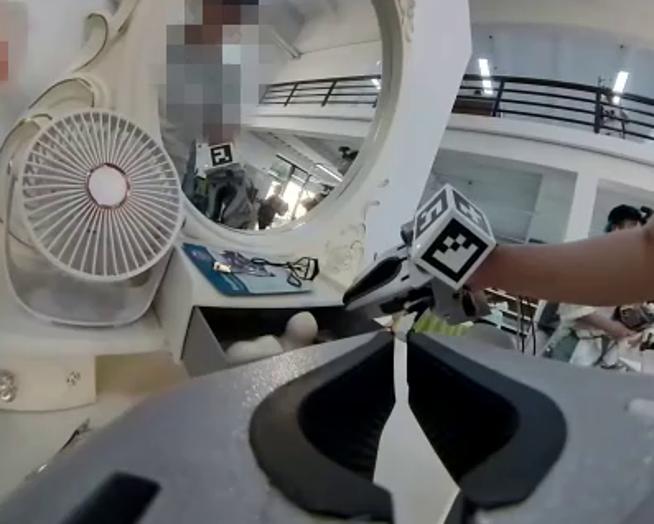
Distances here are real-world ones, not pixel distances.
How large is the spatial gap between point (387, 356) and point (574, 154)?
9.935ft

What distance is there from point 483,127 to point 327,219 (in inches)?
110.31

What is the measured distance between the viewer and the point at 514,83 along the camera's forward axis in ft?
7.243

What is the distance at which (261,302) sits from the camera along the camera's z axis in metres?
0.277

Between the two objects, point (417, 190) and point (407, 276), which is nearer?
point (407, 276)

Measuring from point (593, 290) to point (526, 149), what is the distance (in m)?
2.770

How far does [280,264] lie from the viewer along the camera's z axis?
39.7 centimetres

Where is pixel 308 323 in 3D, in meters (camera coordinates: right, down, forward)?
(-0.022, 0.072, 0.301)

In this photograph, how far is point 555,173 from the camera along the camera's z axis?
178.2 cm

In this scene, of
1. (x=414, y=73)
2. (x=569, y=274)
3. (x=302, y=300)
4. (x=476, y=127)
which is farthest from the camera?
(x=476, y=127)

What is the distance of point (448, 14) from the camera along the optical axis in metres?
0.515

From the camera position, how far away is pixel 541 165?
1818 mm

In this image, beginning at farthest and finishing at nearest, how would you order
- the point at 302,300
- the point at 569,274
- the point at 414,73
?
the point at 414,73 > the point at 302,300 > the point at 569,274

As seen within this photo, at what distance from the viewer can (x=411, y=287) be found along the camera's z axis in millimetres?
259

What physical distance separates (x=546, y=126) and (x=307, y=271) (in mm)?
3016

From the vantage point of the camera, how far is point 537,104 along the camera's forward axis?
6.746ft

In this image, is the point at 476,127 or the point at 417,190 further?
the point at 476,127

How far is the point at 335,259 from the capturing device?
58.3 cm

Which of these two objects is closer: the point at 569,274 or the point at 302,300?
the point at 569,274

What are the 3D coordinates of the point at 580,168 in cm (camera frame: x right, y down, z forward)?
(246.7, -84.4, 150.3)

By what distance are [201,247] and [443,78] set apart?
0.918 m

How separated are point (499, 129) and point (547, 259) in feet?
9.420

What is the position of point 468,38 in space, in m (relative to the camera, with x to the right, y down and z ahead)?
(0.583, -1.016, 0.716)
